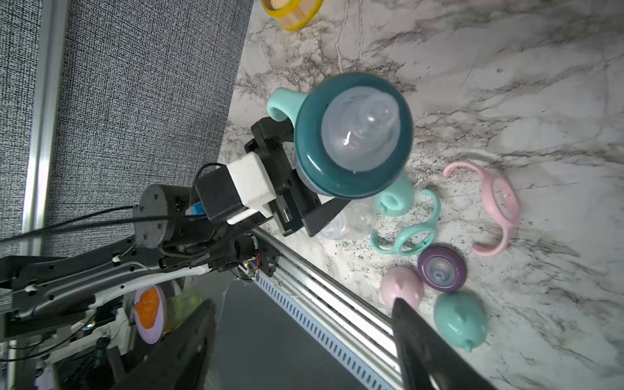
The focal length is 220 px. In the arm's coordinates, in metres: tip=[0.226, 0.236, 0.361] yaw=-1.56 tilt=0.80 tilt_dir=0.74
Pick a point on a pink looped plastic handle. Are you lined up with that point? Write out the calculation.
Pink looped plastic handle: at (508, 222)
Spot straight below the gripper: (418, 238)
Error right in the picture ≈ 0.112 m
Error up in the picture ≈ 0.031 m
Picture right, in the arm's axes = (cos(yaw), sin(yaw)) = (cos(-1.56), sin(-1.56)) = (0.011, -1.000)
Picture up, in the arm's axes = (-sin(yaw), cos(yaw)) = (1.000, 0.011)
Move = error right * picture right + error up * picture up = 0.112 * (0.011, -1.000) + 0.031 * (1.000, 0.011) = (0.032, -0.112) m
New position = tip + move = (0.226, 0.236) + (0.032, -0.112) = (0.258, 0.124) m
Distance to move = sqrt(0.032^2 + (-0.112)^2) = 0.116 m
Lined up (within 0.02 m)? 0.116 >= 0.02, so no
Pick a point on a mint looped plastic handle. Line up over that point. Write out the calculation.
Mint looped plastic handle: at (427, 226)
Spot straight below the gripper: (418, 238)
Error right in the picture ≈ 0.020 m
Error up in the picture ≈ 0.022 m
Picture right, in the arm's axes = (cos(yaw), sin(yaw)) = (cos(-1.56), sin(-1.56)) = (0.011, -1.000)
Picture up, in the arm's axes = (-sin(yaw), cos(yaw)) = (1.000, 0.011)
Move = error right * picture right + error up * picture up = 0.020 * (0.011, -1.000) + 0.022 * (1.000, 0.011) = (0.022, -0.020) m
New position = tip + move = (0.226, 0.236) + (0.022, -0.020) = (0.248, 0.216) m
Distance to move = sqrt(0.022^2 + (-0.020)^2) = 0.030 m
Lined up before the move (within 0.02 m)? 0.030 >= 0.02, so no
